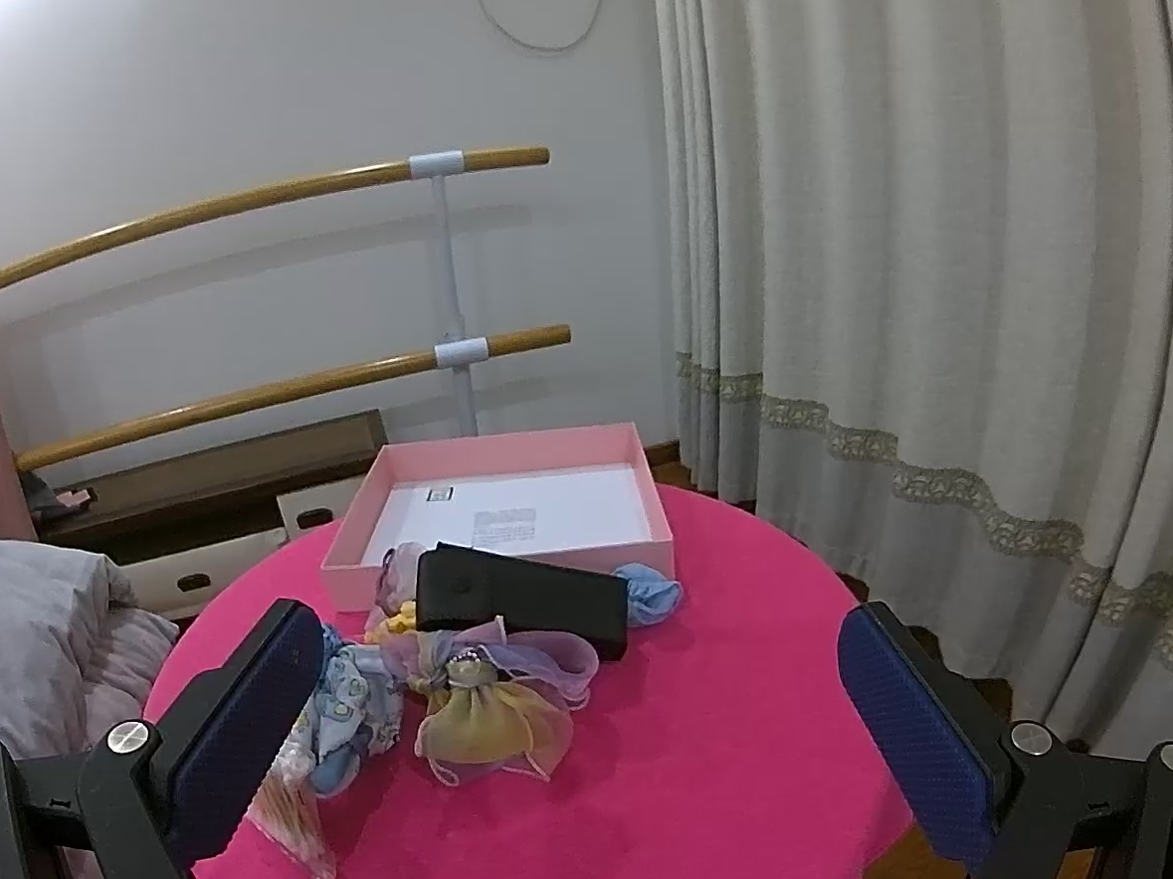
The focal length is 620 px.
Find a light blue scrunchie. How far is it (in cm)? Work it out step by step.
Location: (648, 591)
Edge pixels: (643, 564), (659, 622)
Span in the image = √((659 − 643)² + (622 − 564)²) = 60 px
Actual span ≈ 4.7 cm
Distance = focal length × actual span ÷ span in the image = 620 × 4.7 ÷ 60 = 48.6 cm
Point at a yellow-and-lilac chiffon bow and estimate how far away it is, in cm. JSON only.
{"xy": [488, 706], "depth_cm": 33.8}
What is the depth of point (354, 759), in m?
0.320
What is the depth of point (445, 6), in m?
1.343
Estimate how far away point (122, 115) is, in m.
1.105
